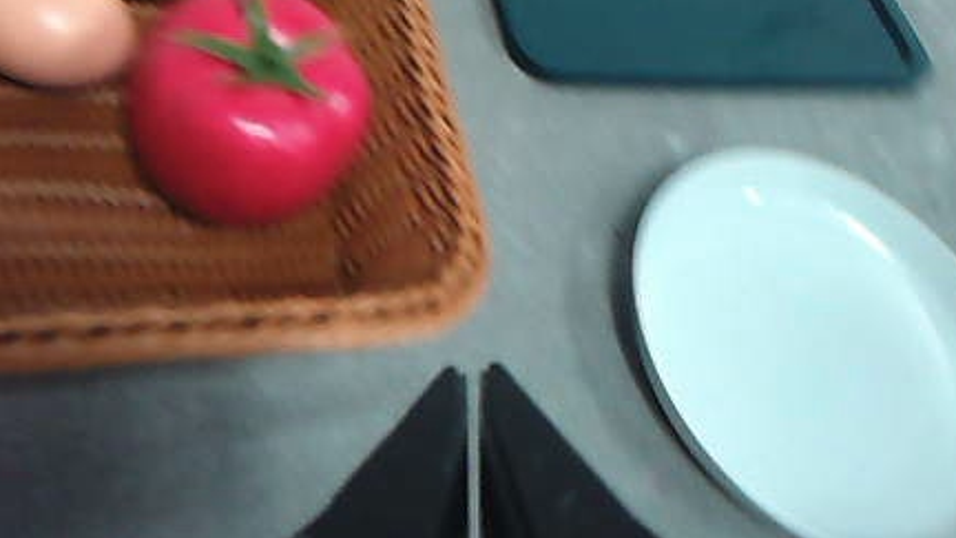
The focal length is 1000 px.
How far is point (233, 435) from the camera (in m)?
0.327
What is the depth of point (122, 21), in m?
0.355
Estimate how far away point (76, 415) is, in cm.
31.4
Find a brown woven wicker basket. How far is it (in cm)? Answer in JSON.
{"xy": [417, 202], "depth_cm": 34.7}
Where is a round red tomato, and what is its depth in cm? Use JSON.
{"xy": [248, 100], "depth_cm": 31.0}
